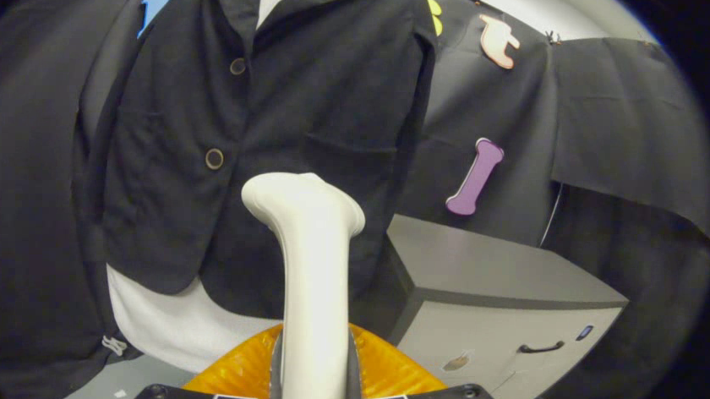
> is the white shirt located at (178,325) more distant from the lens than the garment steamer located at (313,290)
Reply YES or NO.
YES
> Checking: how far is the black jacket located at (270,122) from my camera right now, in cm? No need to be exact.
Around 27 centimeters.
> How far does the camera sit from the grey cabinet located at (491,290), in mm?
It's 257 millimeters away.
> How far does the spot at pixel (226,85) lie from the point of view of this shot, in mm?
I'd estimate 262 millimeters.
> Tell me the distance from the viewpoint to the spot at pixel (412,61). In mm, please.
It's roughly 310 millimeters from the lens.
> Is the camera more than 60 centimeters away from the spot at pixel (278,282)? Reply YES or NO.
NO
